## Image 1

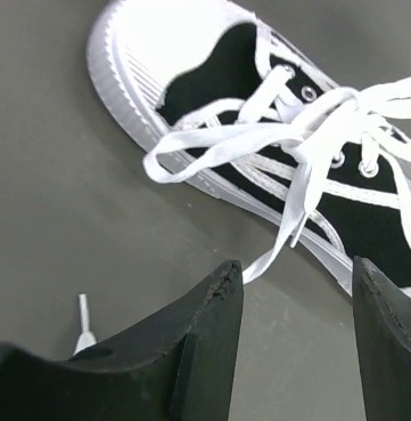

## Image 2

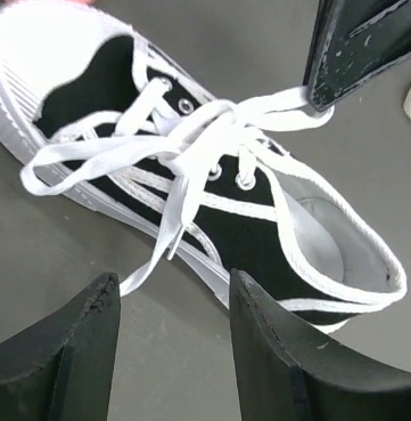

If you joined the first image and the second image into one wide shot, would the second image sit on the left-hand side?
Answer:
no
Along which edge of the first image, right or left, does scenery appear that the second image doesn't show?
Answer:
left
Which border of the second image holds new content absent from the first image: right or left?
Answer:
right
